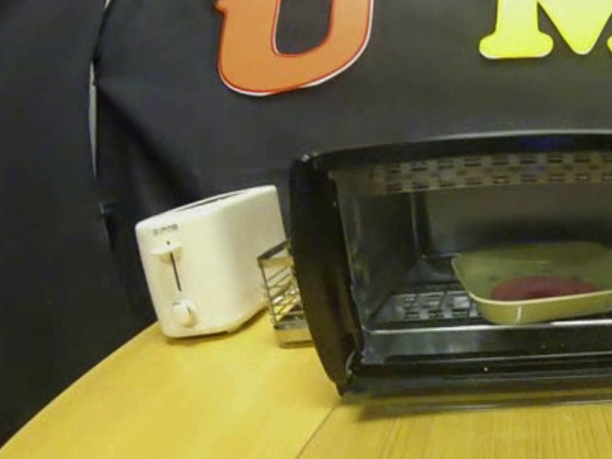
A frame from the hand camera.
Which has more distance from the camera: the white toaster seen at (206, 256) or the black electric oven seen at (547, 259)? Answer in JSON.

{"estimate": "white toaster"}

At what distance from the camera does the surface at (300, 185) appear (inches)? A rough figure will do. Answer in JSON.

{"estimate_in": 12}

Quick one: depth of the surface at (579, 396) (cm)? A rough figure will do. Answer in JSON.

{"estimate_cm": 27}

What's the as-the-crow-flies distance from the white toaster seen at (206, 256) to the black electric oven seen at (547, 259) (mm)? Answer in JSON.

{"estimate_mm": 358}

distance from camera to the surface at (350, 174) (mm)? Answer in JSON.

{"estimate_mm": 320}

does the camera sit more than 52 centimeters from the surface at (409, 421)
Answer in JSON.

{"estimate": false}

